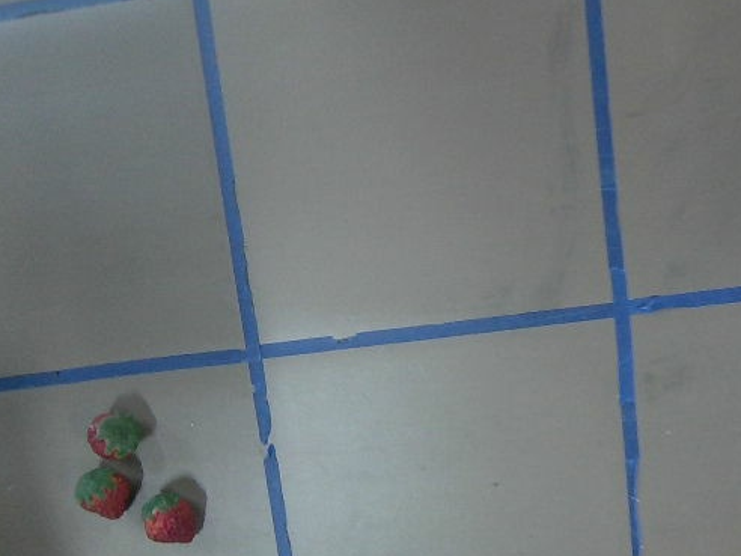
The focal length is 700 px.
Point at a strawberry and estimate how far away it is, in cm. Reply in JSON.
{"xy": [104, 494], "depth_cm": 45.5}
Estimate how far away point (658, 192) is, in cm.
43.7
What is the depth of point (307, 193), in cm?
44.7
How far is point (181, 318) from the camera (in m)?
0.462
